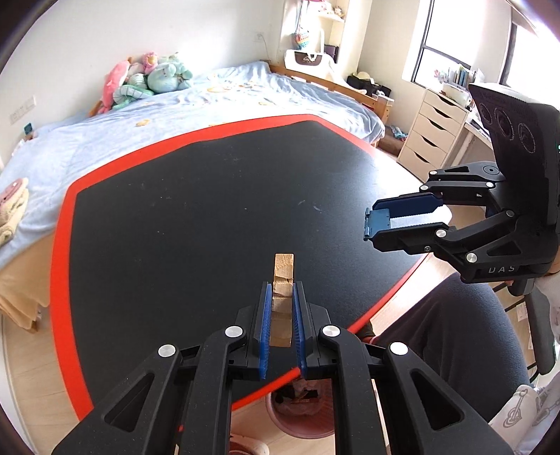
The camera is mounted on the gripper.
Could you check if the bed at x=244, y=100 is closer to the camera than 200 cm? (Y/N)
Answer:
Y
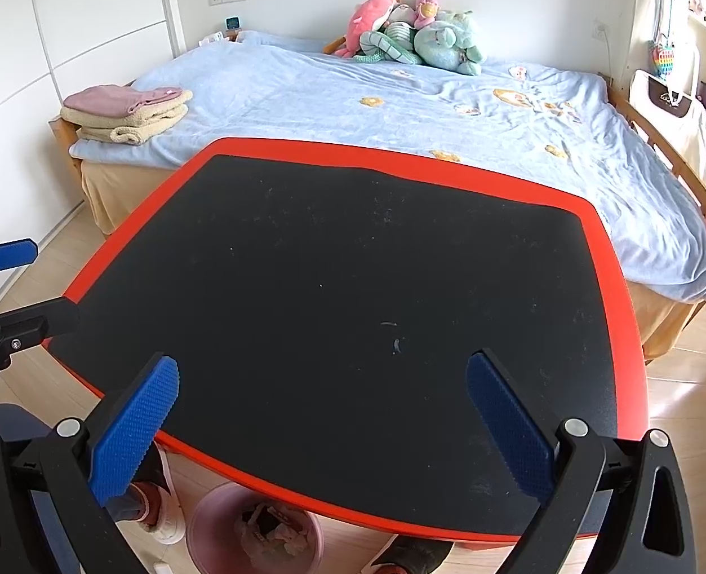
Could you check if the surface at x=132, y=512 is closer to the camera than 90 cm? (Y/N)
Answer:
Y
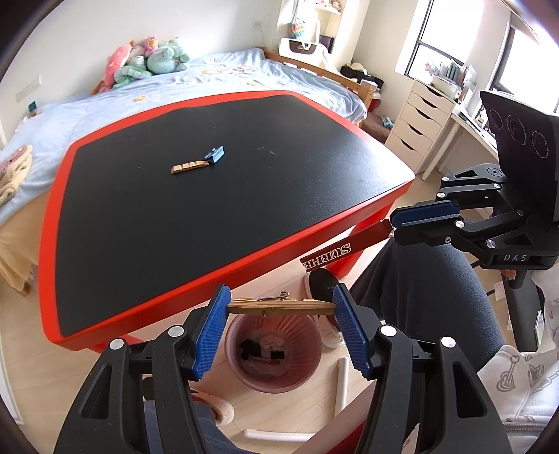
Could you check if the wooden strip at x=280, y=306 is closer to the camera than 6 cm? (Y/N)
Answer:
N
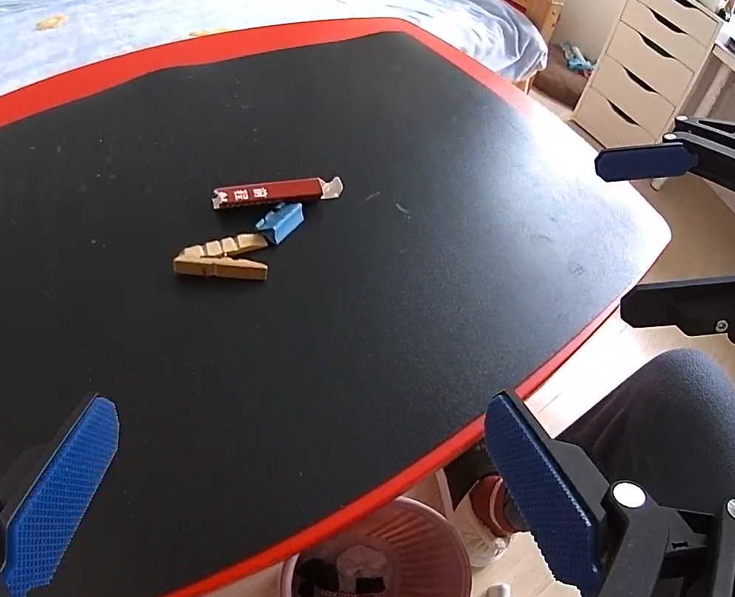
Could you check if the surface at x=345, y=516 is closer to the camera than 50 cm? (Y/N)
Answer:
Y
